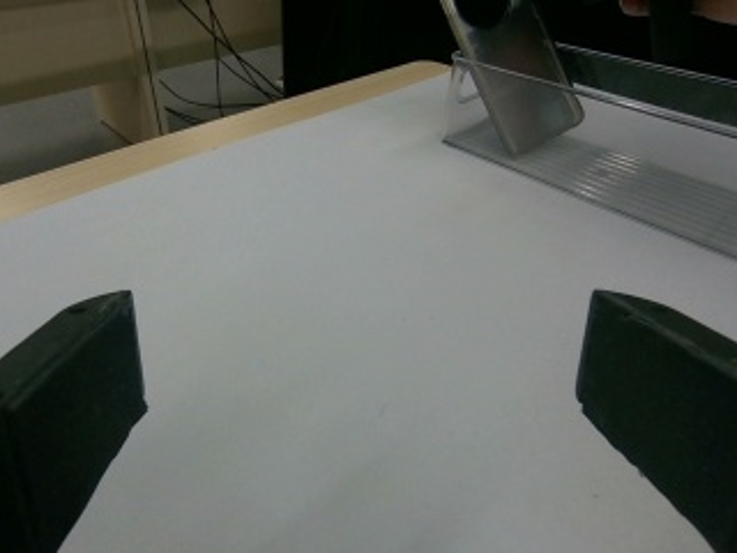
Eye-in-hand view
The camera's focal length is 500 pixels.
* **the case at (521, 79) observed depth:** 39.0 centimetres
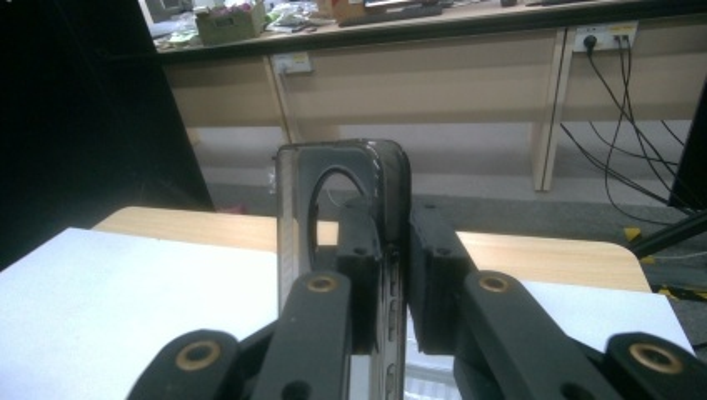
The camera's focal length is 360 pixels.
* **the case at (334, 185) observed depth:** 12.6 centimetres
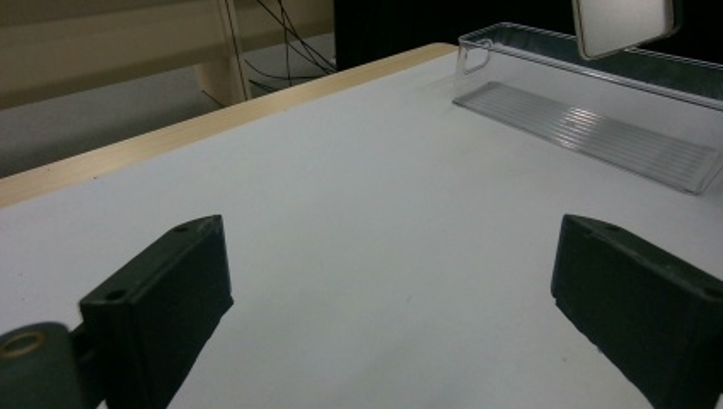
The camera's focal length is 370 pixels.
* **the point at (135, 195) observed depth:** 31.0 centimetres
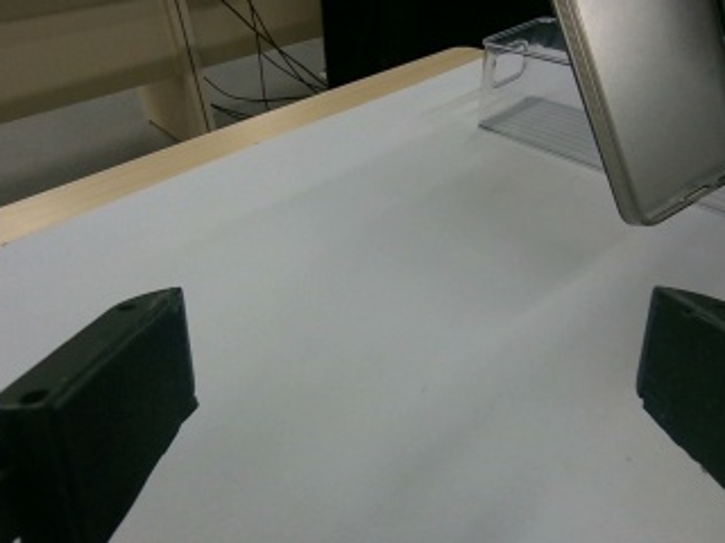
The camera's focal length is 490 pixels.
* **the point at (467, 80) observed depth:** 55.6 centimetres
